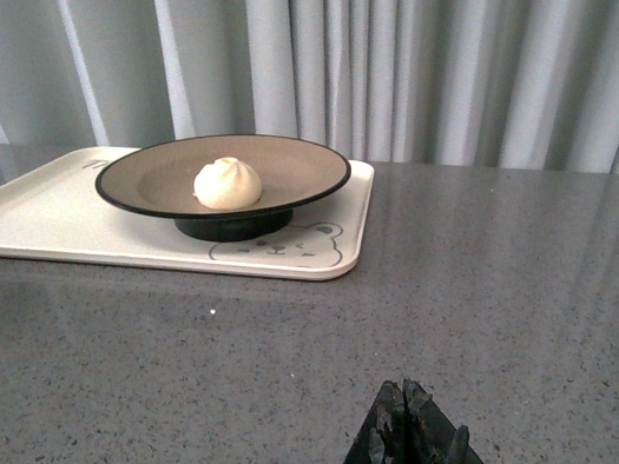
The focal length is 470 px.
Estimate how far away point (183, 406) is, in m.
0.25
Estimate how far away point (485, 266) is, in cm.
39.7
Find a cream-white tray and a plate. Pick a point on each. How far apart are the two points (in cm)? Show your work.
Cream-white tray: pixel (48, 214), depth ≈ 46.5 cm
Plate: pixel (151, 181), depth ≈ 44.3 cm
Difference across the image ≈ 11.6 cm
Depth difference = 46.5 - 44.3 = 2.2 cm
Distance = √(difference across the image² + depth difference²) = √(11.6² + 2.2²) = 11.8 cm
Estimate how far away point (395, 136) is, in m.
0.62
